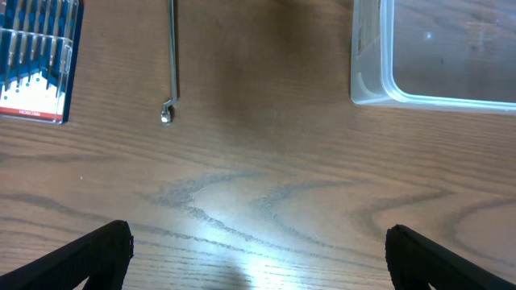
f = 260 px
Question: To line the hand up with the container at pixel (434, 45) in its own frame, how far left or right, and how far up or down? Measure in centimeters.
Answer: 19.2 centimeters right, then 4.5 centimeters up

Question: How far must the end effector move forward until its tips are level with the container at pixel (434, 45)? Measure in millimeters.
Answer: 236 millimeters

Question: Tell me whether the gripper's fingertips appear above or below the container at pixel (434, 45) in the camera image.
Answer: below

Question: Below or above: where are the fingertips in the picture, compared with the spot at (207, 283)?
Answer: above

